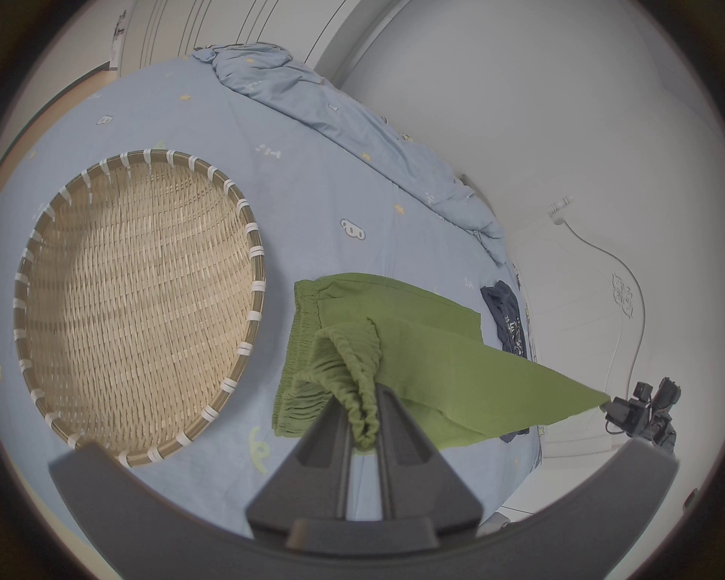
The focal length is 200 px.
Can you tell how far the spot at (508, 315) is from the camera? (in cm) ~68.0 centimetres
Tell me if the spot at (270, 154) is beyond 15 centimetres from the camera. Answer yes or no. Yes
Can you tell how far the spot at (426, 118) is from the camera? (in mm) ~1058 millimetres
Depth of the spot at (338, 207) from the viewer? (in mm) ~353 millimetres
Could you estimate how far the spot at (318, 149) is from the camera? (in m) ~0.390 metres
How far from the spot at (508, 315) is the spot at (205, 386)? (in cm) ~91.7 centimetres
